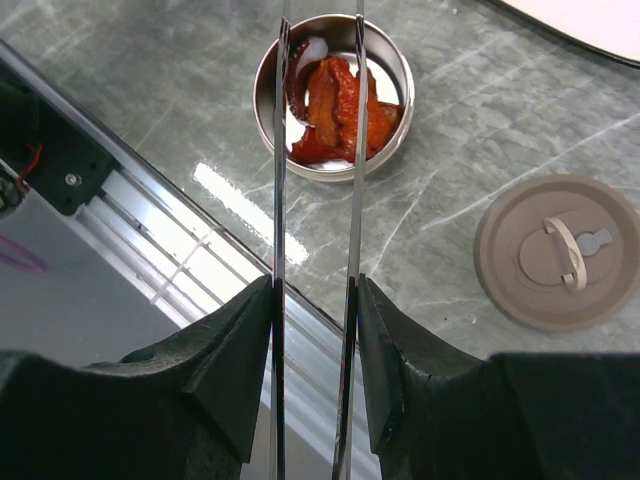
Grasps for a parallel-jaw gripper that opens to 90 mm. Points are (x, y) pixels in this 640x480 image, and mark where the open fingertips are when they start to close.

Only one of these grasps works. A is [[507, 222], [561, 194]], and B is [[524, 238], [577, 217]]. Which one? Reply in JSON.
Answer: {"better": "B", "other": "misses"}

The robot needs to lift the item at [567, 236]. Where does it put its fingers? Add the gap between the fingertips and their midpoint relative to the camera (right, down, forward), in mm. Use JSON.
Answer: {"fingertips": [[532, 265], [585, 242]], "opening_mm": 40, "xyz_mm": [166, 12, 281]}

